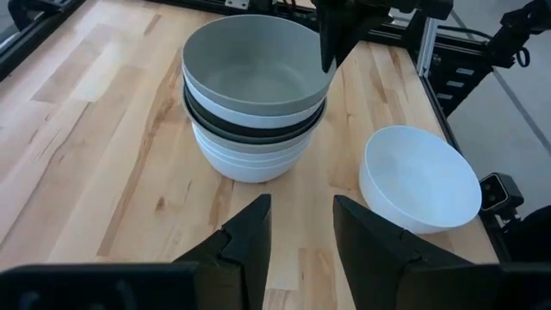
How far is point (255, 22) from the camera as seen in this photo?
0.323 m

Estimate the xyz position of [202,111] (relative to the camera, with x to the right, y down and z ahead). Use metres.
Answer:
(-0.074, -0.045, 0.272)

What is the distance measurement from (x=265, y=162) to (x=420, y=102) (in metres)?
0.401

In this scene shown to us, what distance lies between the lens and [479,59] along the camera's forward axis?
677 millimetres

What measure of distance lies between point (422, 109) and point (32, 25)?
720mm

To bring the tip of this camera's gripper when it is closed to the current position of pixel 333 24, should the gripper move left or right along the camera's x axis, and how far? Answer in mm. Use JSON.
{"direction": "right", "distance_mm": 43}

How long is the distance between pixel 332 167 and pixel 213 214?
0.608 ft

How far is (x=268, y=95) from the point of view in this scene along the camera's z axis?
1.146 ft

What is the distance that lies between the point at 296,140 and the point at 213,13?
1.557ft

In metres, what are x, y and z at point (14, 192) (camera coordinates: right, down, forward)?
(-0.303, 0.040, 0.316)

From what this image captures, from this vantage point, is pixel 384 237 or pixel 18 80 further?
pixel 18 80

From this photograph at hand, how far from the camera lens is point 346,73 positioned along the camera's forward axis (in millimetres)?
569

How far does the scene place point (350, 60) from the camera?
60.0 centimetres

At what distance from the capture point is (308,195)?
38.0 cm

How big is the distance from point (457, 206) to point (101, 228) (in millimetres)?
439

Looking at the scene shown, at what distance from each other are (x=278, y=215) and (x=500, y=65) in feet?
2.357

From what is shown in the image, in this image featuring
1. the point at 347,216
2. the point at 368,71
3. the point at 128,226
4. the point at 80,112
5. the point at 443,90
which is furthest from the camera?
the point at 443,90

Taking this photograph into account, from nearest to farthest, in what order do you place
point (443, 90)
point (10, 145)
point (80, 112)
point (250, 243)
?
1. point (250, 243)
2. point (10, 145)
3. point (80, 112)
4. point (443, 90)

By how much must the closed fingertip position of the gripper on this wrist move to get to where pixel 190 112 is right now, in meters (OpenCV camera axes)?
(-0.100, -0.066, 0.178)

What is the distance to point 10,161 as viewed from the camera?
0.337 m

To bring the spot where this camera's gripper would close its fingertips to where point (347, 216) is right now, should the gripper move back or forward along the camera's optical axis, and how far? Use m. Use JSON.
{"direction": "back", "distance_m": 0.023}

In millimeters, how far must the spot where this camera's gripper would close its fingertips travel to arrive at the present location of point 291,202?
263

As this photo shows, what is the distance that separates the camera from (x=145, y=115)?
41.5 cm

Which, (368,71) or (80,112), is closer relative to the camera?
(80,112)

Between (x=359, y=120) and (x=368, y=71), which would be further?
(x=368, y=71)

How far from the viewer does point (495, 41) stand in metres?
0.675

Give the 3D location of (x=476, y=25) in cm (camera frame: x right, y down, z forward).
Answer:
(197.9, -132.1, 274.6)
